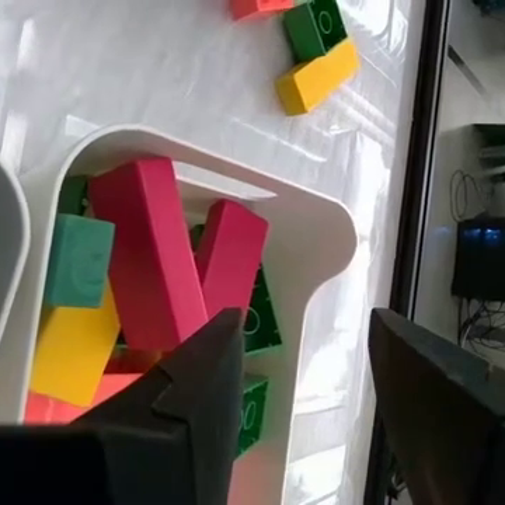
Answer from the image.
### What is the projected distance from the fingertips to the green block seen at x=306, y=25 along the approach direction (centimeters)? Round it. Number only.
22

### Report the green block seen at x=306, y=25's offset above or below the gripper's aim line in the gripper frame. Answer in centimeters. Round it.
up 9

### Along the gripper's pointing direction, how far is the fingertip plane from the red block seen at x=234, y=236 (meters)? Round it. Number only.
0.09

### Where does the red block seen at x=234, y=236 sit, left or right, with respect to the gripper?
left

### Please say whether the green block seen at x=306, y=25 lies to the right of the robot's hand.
yep

